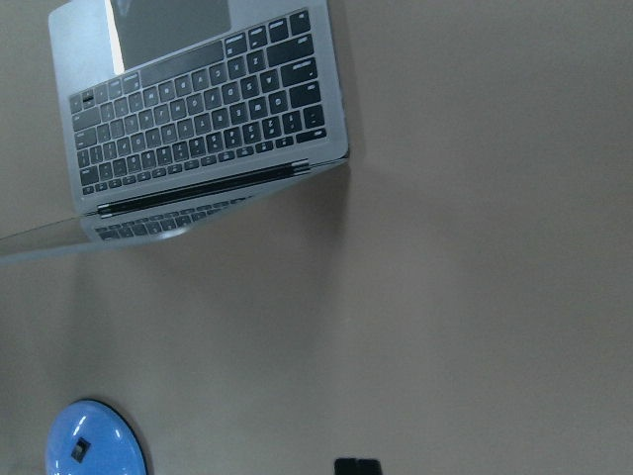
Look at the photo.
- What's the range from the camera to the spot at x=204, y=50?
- 394 mm, roughly.
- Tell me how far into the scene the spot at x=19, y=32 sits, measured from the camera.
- Around 504 mm.
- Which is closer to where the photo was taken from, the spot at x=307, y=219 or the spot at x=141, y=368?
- the spot at x=307, y=219
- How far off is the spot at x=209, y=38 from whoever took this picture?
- It's roughly 391 mm from the lens.
